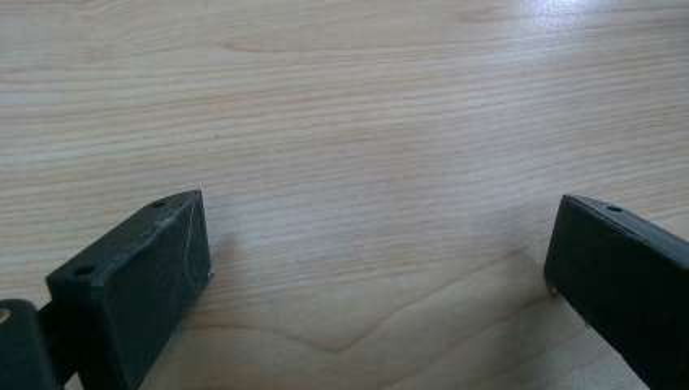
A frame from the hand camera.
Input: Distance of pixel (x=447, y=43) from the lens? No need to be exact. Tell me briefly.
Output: The distance from the camera to pixel (x=447, y=43) is 134 mm.
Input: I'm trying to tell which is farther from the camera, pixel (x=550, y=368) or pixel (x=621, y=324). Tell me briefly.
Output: Measured from the camera, the farther of pixel (x=550, y=368) and pixel (x=621, y=324) is pixel (x=550, y=368).
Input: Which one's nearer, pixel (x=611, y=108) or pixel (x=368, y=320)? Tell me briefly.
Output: Comparing pixel (x=611, y=108) and pixel (x=368, y=320), the smaller distance from the camera belongs to pixel (x=368, y=320).
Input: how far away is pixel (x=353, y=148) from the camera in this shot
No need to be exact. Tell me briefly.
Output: Measured from the camera, pixel (x=353, y=148) is 115 mm away.
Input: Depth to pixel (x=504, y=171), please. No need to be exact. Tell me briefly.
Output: Pixel (x=504, y=171) is at a depth of 111 mm.
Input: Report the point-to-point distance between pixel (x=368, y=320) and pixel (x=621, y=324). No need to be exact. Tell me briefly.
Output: Between pixel (x=368, y=320) and pixel (x=621, y=324), the distance is 54 mm.
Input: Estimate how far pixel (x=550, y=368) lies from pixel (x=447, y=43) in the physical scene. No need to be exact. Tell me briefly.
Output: The actual distance between pixel (x=447, y=43) and pixel (x=550, y=368) is close to 112 mm.
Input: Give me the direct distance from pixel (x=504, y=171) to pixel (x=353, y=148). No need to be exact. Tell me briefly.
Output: A string stretched from pixel (x=504, y=171) to pixel (x=353, y=148) would measure 48 mm.
